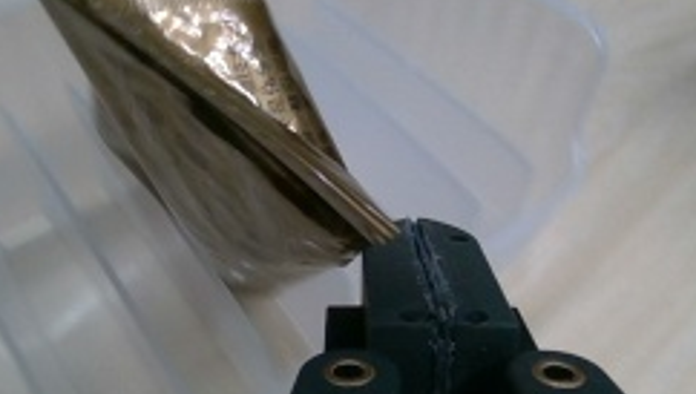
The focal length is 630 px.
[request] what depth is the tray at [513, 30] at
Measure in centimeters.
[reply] 37.1
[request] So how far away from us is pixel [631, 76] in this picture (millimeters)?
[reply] 347
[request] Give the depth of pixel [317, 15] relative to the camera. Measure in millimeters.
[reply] 371
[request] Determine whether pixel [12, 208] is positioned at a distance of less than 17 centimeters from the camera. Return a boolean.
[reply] false
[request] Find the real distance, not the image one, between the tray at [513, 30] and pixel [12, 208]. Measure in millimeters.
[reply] 281
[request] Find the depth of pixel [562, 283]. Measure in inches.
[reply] 10.1
